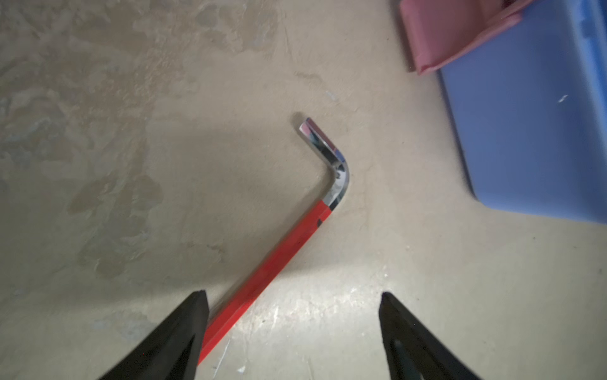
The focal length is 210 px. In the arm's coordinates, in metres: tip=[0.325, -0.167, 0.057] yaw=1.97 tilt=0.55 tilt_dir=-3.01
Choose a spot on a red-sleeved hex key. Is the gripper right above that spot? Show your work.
Red-sleeved hex key: pixel (282, 253)
Spot straight below the gripper: (280, 277)
Gap right in the picture: about 0.001 m
Gap up in the picture: about 0.013 m
Picture right, in the arm's axes = (cos(yaw), sin(yaw)) = (cos(1.97), sin(1.97)) = (-0.389, 0.921)
Picture up, in the arm's axes = (-sin(yaw), cos(yaw)) = (-0.921, -0.389)
Move = gap right * picture right + gap up * picture up = 0.001 * (-0.389, 0.921) + 0.013 * (-0.921, -0.389) = (-0.012, -0.004) m
New position = tip + move = (0.325, -0.167) + (-0.012, -0.004) = (0.313, -0.171) m
Distance to move = sqrt((-0.012)^2 + (-0.004)^2) = 0.013 m
Lined up (within 0.02 m)? 0.013 < 0.02, so yes
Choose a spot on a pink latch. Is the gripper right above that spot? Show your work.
Pink latch: pixel (436, 32)
Spot straight below the gripper: (280, 277)
Gap right in the picture: about 0.097 m
Gap up in the picture: about 0.142 m
Picture right, in the arm's axes = (cos(yaw), sin(yaw)) = (cos(1.97), sin(1.97)) = (-0.389, 0.921)
Picture up, in the arm's axes = (-sin(yaw), cos(yaw)) = (-0.921, -0.389)
Move = gap right * picture right + gap up * picture up = 0.097 * (-0.389, 0.921) + 0.142 * (-0.921, -0.389) = (-0.169, 0.034) m
New position = tip + move = (0.325, -0.167) + (-0.169, 0.034) = (0.156, -0.133) m
Distance to move = sqrt((-0.169)^2 + 0.034^2) = 0.172 m
Lined up (within 0.02 m)? 0.172 >= 0.02, so no
